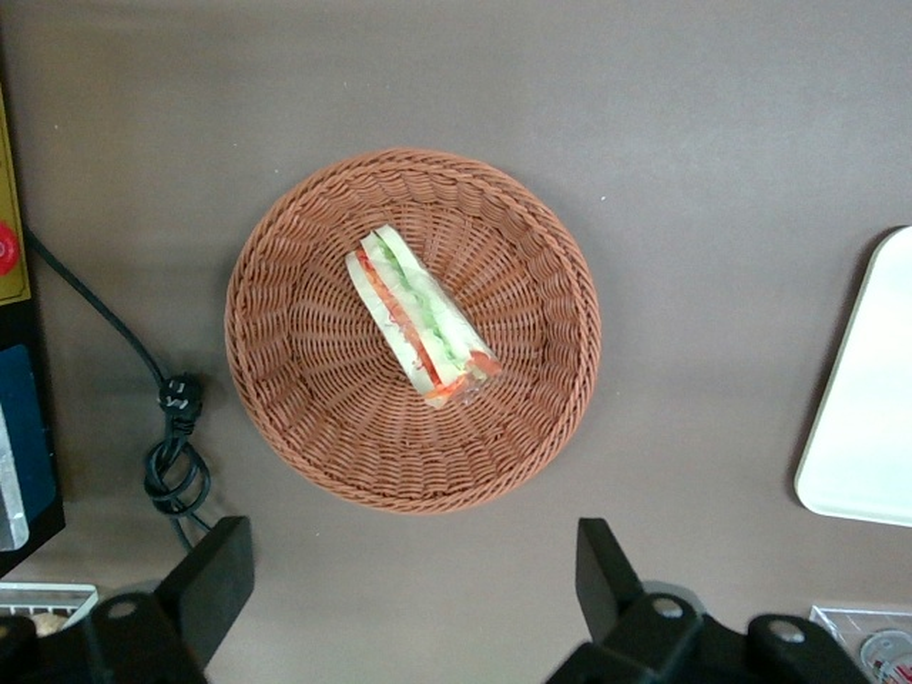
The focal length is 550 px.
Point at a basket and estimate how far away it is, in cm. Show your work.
Position in the image: (287, 386)
Edge pixels: (236, 384), (591, 279)
Span in pixels = √((591 - 236)² + (384 - 279)²) = 370 px
True span ≈ 29.5 cm
Distance from the camera = focal length × true span / span in pixels = 550 × 29.5 / 370 = 43.9 cm
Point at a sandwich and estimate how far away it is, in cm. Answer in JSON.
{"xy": [416, 318], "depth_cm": 37.8}
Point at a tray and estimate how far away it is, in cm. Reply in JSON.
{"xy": [862, 413], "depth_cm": 48.9}
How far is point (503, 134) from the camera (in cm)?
43.9
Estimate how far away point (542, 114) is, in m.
0.434
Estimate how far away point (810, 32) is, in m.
0.412
